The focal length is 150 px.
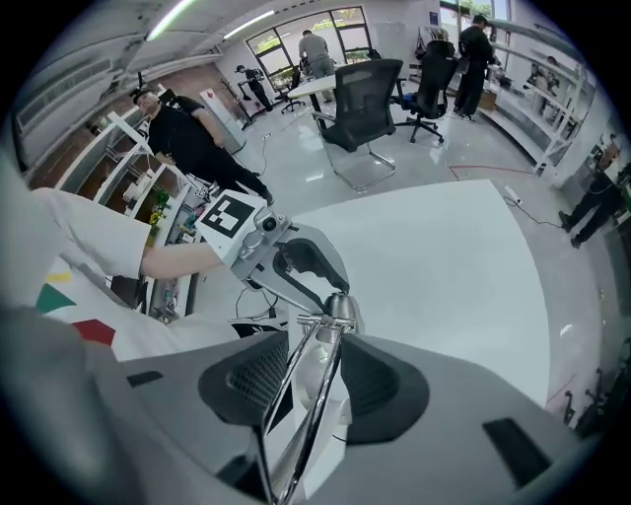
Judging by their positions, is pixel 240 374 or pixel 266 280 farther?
pixel 266 280

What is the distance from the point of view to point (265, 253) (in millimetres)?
181

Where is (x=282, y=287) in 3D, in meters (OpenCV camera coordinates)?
(-0.034, 0.032, 0.157)

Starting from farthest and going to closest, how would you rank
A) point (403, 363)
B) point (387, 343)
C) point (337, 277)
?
point (337, 277), point (387, 343), point (403, 363)

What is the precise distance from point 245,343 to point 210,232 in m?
0.14

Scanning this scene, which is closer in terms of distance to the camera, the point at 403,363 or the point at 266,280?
the point at 403,363

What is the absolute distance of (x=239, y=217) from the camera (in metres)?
0.17

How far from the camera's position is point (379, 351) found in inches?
2.75

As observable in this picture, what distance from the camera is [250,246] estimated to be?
174 mm

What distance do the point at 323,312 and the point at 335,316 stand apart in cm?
1.4

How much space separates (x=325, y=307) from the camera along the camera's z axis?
151 mm

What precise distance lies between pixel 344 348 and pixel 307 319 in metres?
0.05

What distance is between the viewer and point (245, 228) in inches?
6.53

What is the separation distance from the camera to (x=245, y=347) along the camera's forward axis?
0.07 meters

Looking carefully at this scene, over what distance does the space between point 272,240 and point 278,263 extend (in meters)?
0.03

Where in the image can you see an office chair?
(361, 117)

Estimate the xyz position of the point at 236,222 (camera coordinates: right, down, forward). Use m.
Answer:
(-0.094, -0.042, 0.165)

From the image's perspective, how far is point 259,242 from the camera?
17.8 centimetres
